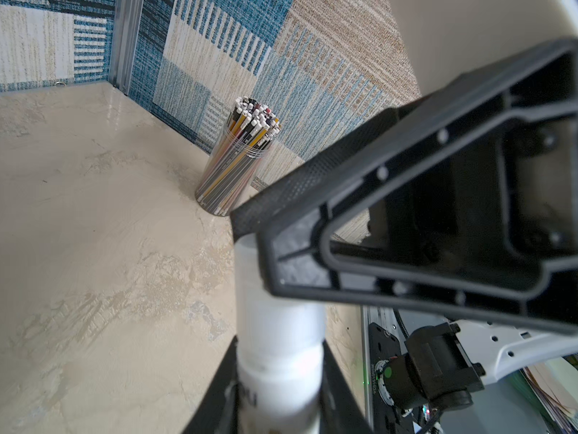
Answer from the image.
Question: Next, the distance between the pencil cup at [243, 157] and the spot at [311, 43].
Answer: Approximately 263 millimeters.

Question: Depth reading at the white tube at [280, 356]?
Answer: Approximately 62 millimeters.

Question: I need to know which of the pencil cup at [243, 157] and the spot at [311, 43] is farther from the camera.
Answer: The spot at [311, 43].

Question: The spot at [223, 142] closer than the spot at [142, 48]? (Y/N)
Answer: Y.

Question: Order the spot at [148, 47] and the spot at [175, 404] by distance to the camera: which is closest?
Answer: The spot at [175, 404].

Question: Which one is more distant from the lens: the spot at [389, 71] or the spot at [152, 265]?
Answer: The spot at [389, 71].

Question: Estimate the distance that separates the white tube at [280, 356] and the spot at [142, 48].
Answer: Approximately 695 millimeters.

